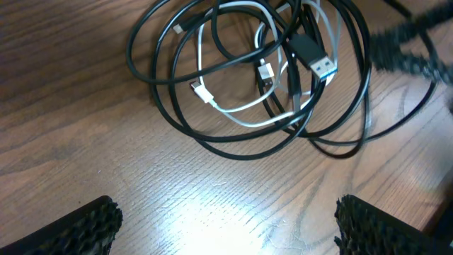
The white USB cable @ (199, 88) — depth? 21.7 cm
